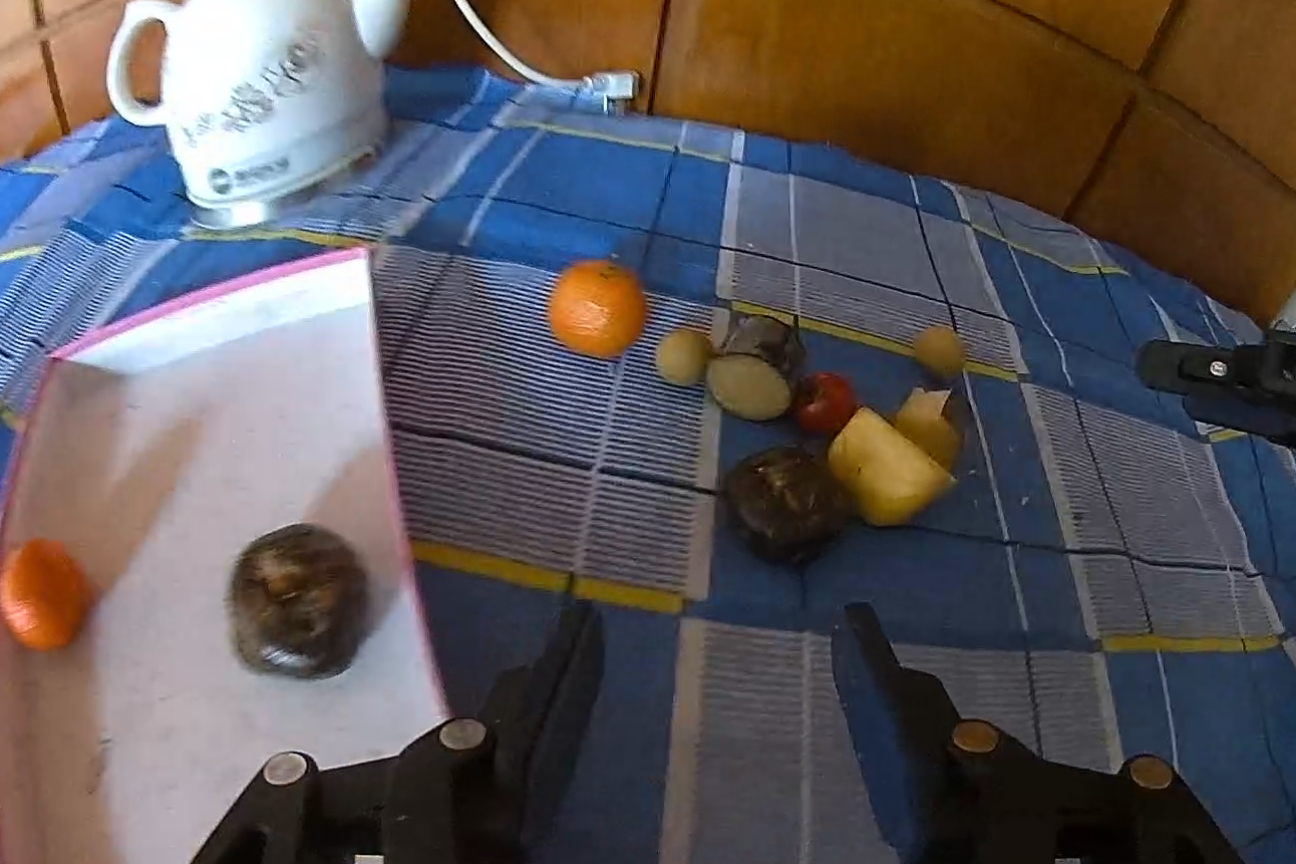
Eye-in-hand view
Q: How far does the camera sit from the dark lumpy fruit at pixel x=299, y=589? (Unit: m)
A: 0.142 meters
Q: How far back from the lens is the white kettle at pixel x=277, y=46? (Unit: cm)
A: 21.0 centimeters
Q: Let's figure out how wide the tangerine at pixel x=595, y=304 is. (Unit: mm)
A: 41 millimeters
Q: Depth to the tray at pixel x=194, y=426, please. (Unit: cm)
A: 18.9 centimeters
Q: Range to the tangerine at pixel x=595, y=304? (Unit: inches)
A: 9.3 inches
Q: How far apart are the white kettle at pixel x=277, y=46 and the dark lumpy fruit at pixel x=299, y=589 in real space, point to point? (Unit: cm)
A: 28.8 centimeters
